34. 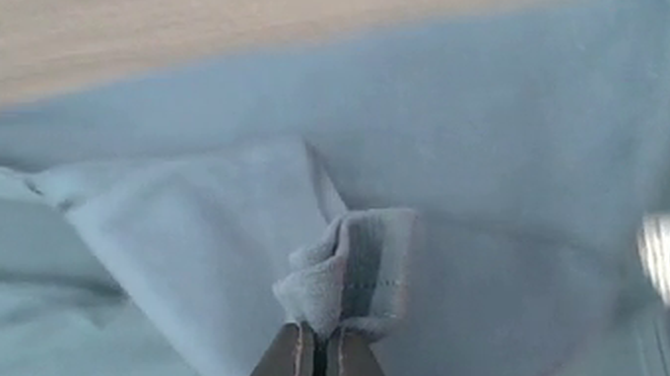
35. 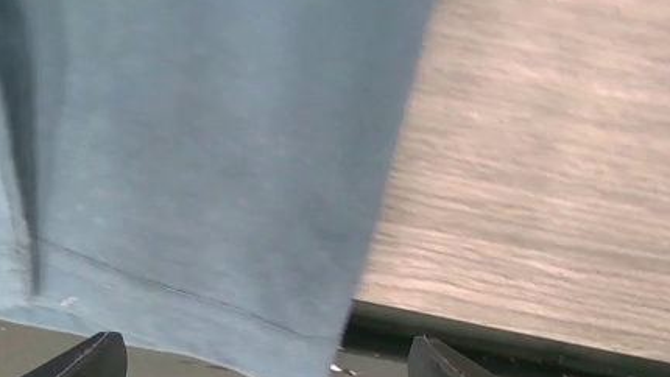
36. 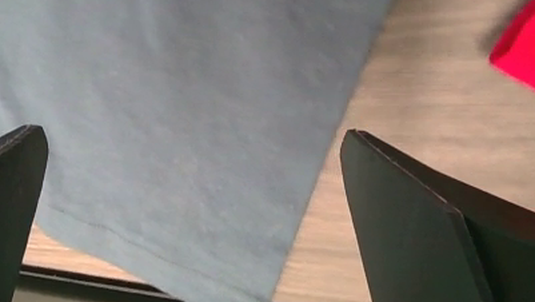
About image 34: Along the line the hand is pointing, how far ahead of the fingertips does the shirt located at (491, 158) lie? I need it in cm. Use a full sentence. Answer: Along the tool axis, the shirt located at (491, 158) sits beyond the tool tip by 14.6 centimeters.
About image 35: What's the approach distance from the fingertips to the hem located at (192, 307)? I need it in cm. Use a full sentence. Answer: Depth-wise, along the approach, the hem located at (192, 307) lies in front of the fingers by 4.6 centimeters.
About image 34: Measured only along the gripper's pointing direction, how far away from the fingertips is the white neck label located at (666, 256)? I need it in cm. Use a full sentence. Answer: The remaining forward travel before the fingers are even with the white neck label located at (666, 256) is 9.5 centimeters.
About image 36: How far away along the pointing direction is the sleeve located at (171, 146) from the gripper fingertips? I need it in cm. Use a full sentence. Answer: The remaining forward travel before the fingers are even with the sleeve located at (171, 146) is 4.4 centimeters.
